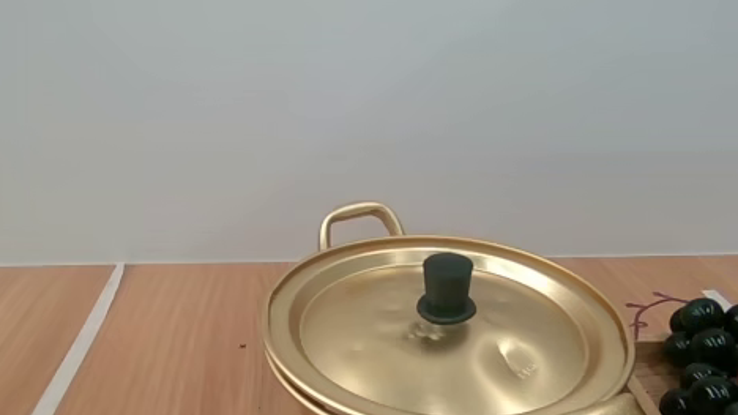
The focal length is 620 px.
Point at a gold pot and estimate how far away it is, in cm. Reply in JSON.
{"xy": [465, 362], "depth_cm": 25.8}
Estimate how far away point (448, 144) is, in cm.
45.3
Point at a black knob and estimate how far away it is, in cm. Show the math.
Position in the image: (445, 306)
Endpoints: (446, 253), (446, 324)
Apparent size = 324 - 253 = 71 px
Real size ≈ 3.2 cm
Distance from the camera = focal length · real size / apparent size = 620 · 3.2 / 71 = 27.9 cm
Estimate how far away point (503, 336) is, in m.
0.274
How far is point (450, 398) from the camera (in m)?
0.242
